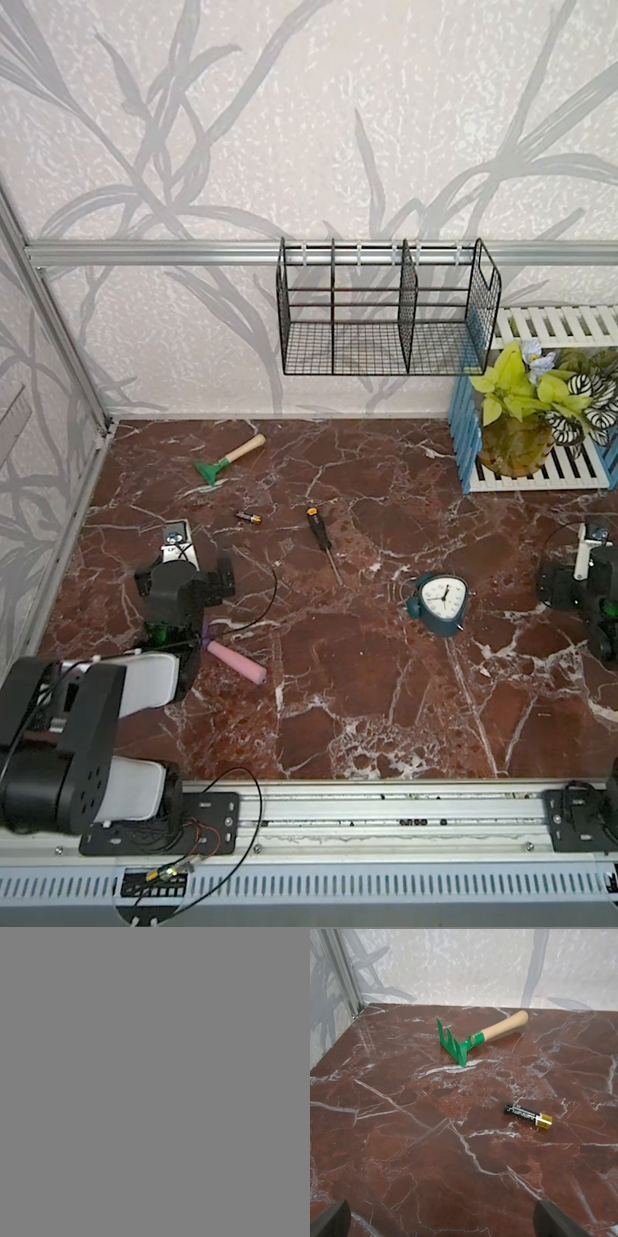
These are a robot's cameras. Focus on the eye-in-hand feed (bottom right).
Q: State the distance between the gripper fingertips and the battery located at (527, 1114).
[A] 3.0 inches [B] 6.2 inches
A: B
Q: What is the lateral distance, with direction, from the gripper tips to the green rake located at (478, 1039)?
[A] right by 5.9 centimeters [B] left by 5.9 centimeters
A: A
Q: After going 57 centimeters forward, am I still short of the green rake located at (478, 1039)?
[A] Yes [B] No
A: B
